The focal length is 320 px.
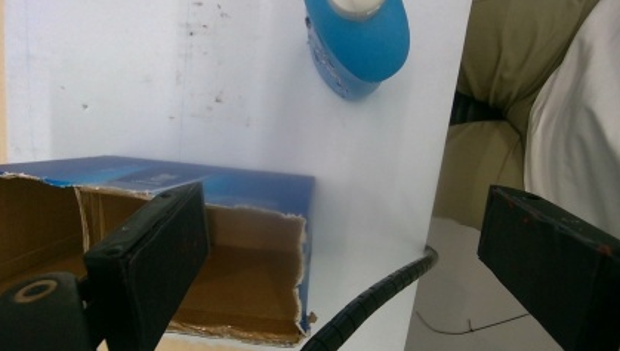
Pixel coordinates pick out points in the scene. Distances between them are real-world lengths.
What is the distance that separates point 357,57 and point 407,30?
0.131 feet

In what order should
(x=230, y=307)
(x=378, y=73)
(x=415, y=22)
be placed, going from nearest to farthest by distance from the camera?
(x=378, y=73)
(x=230, y=307)
(x=415, y=22)

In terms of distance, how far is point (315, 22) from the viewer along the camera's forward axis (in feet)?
0.664

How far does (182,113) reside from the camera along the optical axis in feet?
1.258

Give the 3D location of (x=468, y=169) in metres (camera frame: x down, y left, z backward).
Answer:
(-0.009, -0.248, -0.500)

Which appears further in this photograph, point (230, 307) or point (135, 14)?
point (135, 14)

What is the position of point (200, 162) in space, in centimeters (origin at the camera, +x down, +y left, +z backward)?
(-1.6, 13.3, -39.0)

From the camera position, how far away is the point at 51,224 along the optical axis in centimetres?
31.1

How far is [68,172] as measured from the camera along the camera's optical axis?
24.9 centimetres

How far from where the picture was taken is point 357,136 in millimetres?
382

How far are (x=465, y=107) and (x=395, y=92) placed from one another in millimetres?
304

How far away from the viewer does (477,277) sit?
1.072m

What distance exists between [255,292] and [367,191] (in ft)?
0.598

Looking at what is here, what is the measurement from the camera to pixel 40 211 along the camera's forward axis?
29.7 centimetres

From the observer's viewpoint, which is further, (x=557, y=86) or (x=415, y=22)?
(x=557, y=86)

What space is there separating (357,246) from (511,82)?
0.356 m

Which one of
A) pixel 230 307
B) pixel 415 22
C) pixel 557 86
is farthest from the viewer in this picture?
pixel 557 86

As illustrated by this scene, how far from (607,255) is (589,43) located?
0.488 meters

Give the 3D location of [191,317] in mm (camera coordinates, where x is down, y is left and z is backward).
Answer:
(104, 86, -233)

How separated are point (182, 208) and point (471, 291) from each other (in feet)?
4.014

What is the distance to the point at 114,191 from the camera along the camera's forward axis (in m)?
0.214

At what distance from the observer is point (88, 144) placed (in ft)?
1.288

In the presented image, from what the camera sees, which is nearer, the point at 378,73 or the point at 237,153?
the point at 378,73
